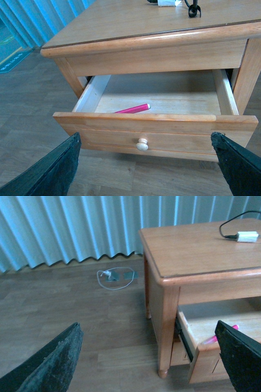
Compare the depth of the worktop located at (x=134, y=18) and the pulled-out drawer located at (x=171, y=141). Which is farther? the worktop
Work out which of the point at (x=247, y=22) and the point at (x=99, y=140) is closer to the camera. the point at (x=247, y=22)
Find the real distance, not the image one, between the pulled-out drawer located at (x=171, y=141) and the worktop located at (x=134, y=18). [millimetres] 279 mm
